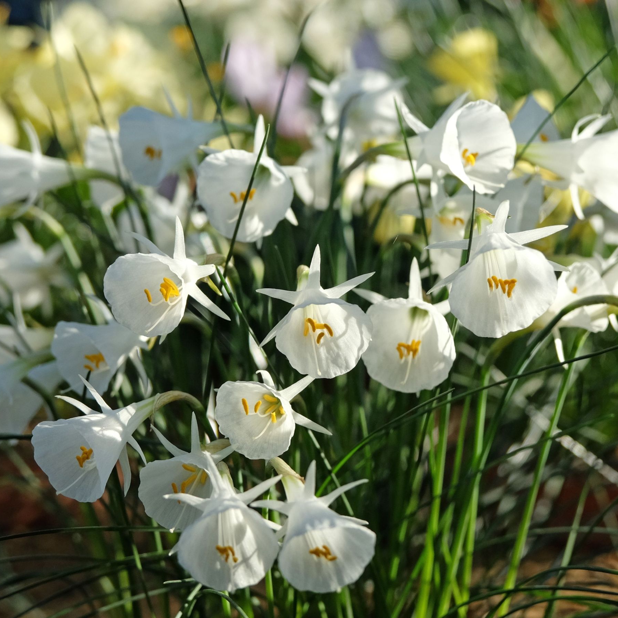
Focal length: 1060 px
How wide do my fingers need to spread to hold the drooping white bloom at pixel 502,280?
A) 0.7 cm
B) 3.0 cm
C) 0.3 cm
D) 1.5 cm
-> B)
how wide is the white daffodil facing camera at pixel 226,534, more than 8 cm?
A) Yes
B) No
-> B)
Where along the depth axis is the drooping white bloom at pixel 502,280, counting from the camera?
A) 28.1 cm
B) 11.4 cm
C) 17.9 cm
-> A)
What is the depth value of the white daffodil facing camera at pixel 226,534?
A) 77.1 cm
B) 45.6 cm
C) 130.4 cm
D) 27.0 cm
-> D)
